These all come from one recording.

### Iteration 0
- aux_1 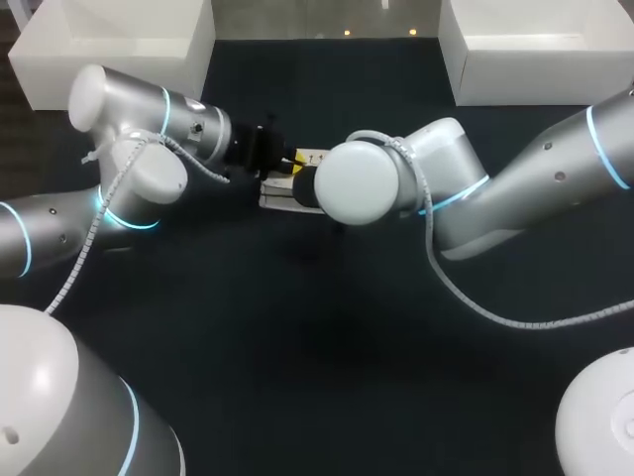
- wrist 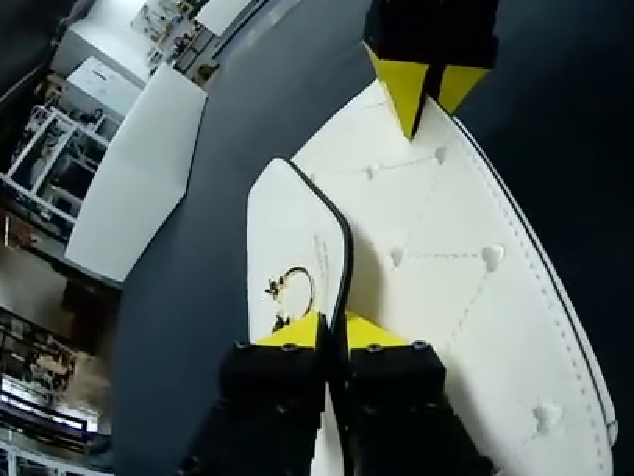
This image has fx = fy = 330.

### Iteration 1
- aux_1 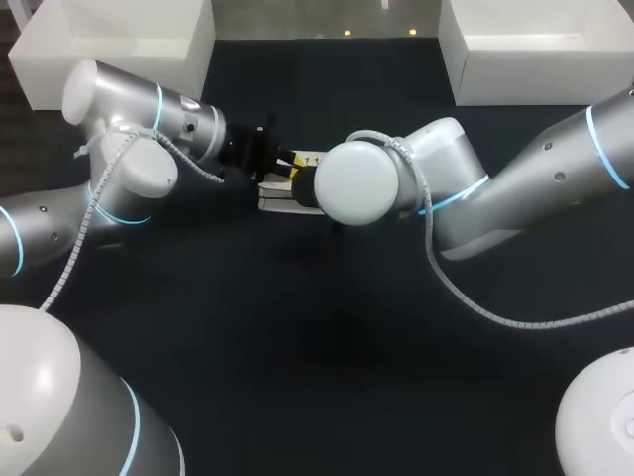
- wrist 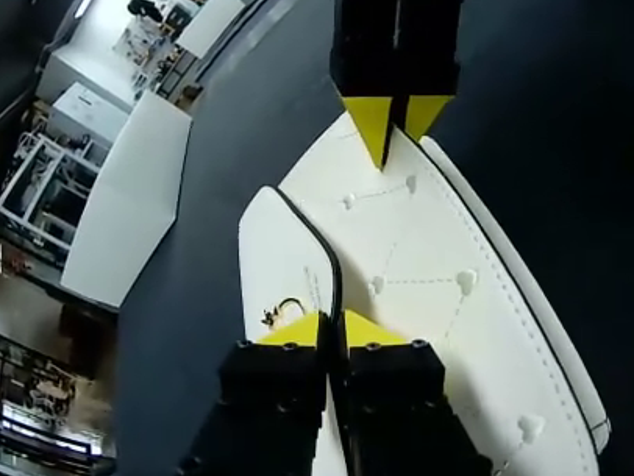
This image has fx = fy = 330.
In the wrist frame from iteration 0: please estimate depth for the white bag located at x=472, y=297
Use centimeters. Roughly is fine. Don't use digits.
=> Nine centimetres.
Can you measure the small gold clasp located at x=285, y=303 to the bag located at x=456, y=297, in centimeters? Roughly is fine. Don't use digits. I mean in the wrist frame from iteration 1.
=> Nine centimetres.
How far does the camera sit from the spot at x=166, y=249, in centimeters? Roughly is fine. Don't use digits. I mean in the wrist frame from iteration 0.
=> Forty-seven centimetres.
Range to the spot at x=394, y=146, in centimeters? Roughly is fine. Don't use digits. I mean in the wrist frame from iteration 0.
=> Fourteen centimetres.
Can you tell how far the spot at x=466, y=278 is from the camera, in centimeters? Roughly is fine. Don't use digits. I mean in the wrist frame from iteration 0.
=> Ten centimetres.
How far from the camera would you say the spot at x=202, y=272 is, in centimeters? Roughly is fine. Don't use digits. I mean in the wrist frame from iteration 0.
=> Thirty-five centimetres.
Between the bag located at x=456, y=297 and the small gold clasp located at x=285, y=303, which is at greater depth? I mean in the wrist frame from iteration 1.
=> The small gold clasp.
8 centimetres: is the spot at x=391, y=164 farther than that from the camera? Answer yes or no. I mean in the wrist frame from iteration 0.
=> Yes.
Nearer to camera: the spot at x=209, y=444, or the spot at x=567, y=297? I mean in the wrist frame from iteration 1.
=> The spot at x=209, y=444.
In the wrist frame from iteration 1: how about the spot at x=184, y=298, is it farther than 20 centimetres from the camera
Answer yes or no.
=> Yes.
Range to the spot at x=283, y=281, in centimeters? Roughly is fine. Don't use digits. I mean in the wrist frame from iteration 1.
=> Seventeen centimetres.
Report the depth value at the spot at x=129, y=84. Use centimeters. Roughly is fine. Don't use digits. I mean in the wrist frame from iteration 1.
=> Four hundred forty-nine centimetres.
